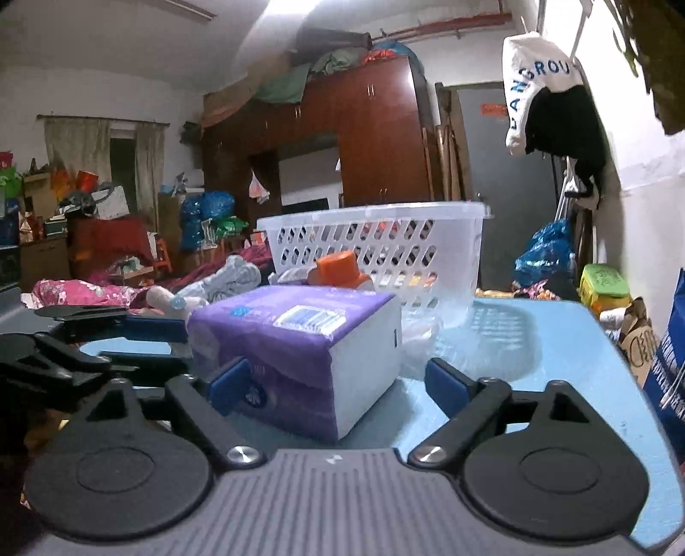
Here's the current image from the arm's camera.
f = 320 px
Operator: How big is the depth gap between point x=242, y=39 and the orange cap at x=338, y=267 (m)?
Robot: 2.49m
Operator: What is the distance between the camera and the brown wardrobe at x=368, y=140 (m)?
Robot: 2.55m
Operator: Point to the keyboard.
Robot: keyboard not visible
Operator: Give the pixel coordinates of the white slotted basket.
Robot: x=385, y=248
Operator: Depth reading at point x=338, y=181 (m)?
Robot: 3.27m
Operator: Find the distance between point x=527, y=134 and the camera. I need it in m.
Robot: 1.03m
